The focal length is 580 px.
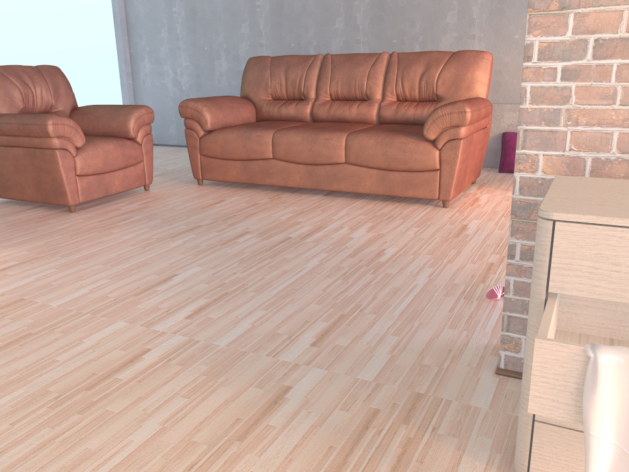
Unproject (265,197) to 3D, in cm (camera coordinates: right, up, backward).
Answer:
(-35, 27, -402)

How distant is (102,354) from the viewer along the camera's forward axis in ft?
6.11

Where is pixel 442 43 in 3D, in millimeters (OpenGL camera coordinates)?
(1118, 1681, -5041)

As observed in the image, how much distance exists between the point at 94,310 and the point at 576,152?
175cm

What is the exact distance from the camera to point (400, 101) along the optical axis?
14.1 ft

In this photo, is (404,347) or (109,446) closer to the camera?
(109,446)

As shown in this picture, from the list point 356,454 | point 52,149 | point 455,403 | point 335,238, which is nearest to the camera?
point 356,454

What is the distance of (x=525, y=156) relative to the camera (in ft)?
4.97

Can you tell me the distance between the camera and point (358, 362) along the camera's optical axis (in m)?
1.78

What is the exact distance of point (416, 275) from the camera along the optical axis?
8.21 feet

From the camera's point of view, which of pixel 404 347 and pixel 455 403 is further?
pixel 404 347

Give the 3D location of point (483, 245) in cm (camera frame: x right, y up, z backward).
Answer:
(85, -5, -289)

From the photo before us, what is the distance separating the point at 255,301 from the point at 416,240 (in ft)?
3.54

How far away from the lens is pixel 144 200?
4013mm

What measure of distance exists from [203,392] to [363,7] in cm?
449

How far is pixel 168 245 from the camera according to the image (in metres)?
2.99

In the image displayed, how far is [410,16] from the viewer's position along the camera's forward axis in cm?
510

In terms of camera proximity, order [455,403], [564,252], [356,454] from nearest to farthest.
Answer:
[564,252] < [356,454] < [455,403]

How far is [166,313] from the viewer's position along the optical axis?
2165mm

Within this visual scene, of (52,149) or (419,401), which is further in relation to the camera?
(52,149)

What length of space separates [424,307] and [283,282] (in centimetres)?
62

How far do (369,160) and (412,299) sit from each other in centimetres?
167

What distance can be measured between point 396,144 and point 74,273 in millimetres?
2047
